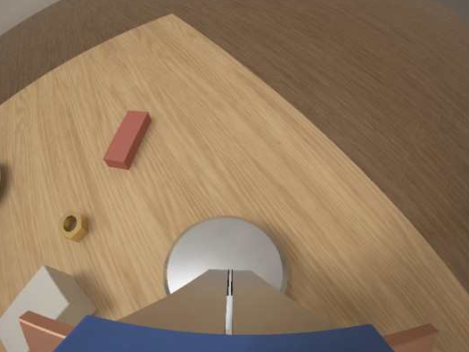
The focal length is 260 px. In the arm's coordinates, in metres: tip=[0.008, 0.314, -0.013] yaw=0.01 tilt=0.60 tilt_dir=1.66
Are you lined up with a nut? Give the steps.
Nut: at (68, 225)
Spot straight below the gripper: (234, 286)
Offset right in the image ≈ -0.162 m
Offset up in the image ≈ 0.043 m
Image right, in the arm's axes = (cos(yaw), sin(yaw)) = (cos(0.01), sin(0.01)) = (1.000, 0.010)
Image up, in the arm's axes = (-sin(yaw), cos(yaw)) = (-0.010, 1.000)
Move = offset right * image right + offset up * image up = -0.162 * (1.000, 0.010) + 0.043 * (-0.010, 1.000) = (-0.162, 0.041) m
Goal = tip + move = (0.008, 0.314) + (-0.162, 0.041) = (-0.154, 0.355) m
Distance to move = sqrt((-0.162)^2 + 0.041^2) = 0.167 m
Lined up (within 0.02 m)? 0.167 >= 0.02, so no
